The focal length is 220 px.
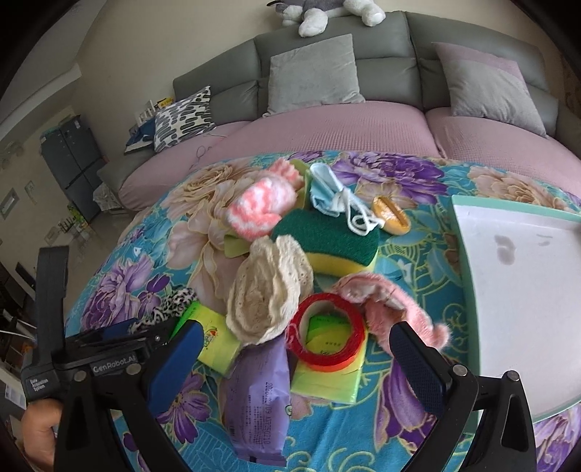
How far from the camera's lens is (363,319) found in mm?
145

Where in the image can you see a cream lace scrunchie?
(268, 290)

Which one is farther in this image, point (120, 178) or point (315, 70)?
point (120, 178)

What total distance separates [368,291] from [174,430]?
0.206 meters

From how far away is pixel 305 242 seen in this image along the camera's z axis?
192 mm

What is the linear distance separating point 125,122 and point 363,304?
10.071 feet

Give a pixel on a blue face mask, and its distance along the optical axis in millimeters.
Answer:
(326, 192), 235 millimeters

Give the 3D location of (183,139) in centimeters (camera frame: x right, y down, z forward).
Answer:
(-58.5, -62.2, 96.0)

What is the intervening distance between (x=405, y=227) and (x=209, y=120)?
1.211 m

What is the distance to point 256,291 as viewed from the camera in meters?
0.180

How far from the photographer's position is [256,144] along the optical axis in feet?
1.799

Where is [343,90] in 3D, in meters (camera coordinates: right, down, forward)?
(0.176, -0.597, 0.629)

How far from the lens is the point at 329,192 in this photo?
0.230 m

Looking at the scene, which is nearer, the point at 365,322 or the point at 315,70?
the point at 365,322

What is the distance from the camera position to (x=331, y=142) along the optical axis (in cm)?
43.6

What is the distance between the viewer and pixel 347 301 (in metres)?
0.151

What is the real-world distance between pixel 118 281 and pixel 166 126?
3.560 feet

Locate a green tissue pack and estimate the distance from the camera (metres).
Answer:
(214, 341), 0.171 metres

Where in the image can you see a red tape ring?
(326, 334)

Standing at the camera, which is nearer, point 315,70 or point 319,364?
point 319,364

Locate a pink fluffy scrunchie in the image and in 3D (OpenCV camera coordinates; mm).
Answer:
(392, 301), at (55, 25, 116)

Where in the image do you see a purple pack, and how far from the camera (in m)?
[258,399], 0.111 m

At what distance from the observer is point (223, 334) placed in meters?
0.175
